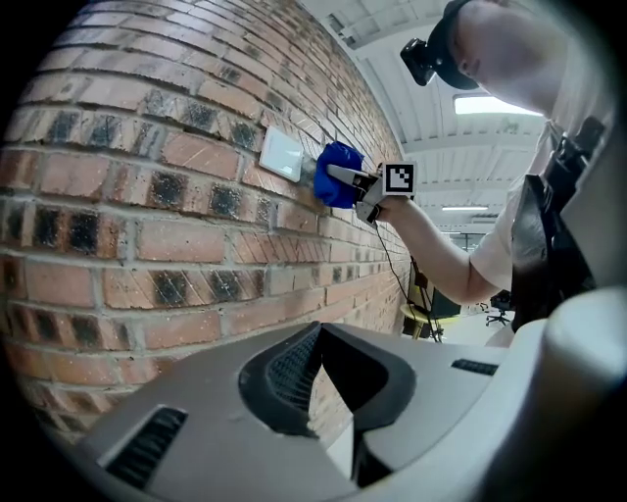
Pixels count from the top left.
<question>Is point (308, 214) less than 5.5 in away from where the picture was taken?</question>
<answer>No</answer>
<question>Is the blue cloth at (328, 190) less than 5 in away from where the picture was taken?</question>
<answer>No</answer>
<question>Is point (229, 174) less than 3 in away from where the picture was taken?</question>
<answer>No</answer>
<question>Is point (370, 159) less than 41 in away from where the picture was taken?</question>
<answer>Yes</answer>
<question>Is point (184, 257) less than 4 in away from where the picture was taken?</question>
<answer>No</answer>
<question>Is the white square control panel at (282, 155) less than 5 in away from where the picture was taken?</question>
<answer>No</answer>
